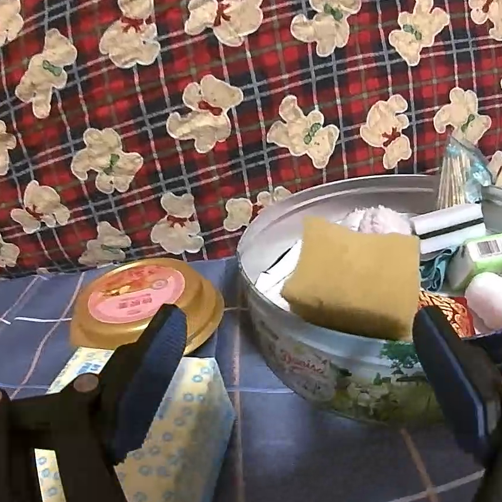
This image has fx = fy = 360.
> To have a horizontal scan of the image reach the yellow sponge only after the yellow tissue pack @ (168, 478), should it begin at the left or right edge?
Left
> If the camera pans right, will the yellow tissue pack drift toward the middle of the frame?
No
